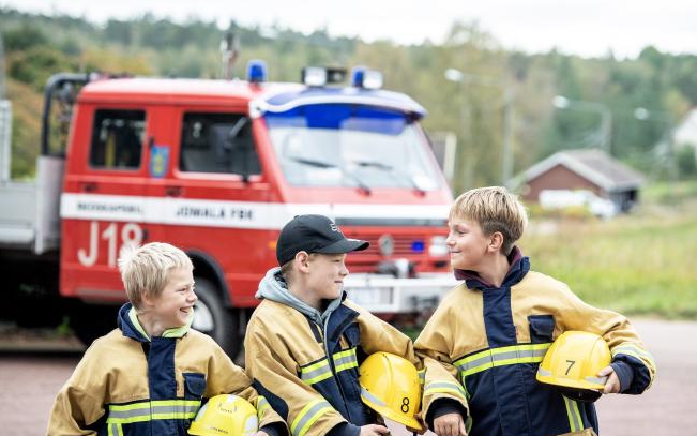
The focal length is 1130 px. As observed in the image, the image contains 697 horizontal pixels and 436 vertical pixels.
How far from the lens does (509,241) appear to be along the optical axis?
429 cm

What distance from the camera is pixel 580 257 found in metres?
24.6

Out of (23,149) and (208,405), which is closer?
(208,405)

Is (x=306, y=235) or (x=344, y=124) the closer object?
(x=306, y=235)

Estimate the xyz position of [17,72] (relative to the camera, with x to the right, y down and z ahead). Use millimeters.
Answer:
(-9234, -4064, 31828)

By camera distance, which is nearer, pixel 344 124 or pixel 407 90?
pixel 344 124

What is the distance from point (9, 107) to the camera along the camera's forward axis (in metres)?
12.2

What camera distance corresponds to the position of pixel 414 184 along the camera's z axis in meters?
10.7

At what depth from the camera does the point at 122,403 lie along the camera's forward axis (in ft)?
13.1

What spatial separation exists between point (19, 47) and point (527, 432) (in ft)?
114

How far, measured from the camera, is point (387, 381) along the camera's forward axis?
405 cm

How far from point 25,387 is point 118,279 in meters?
1.29

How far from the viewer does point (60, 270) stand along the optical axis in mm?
11088

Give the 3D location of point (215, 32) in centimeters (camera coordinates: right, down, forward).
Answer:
(-811, -1131, 6955)

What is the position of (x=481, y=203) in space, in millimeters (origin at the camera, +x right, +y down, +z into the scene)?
(501, -57, 4273)

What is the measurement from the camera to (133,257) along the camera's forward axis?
4.15m

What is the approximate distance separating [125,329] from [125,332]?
0.04 feet

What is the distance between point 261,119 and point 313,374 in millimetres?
6524

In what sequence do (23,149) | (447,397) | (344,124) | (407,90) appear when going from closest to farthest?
(447,397)
(344,124)
(23,149)
(407,90)

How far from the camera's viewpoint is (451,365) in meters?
4.20

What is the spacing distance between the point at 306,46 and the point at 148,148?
5732 centimetres

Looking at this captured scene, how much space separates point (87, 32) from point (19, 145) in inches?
1513

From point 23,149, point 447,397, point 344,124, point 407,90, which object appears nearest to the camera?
point 447,397
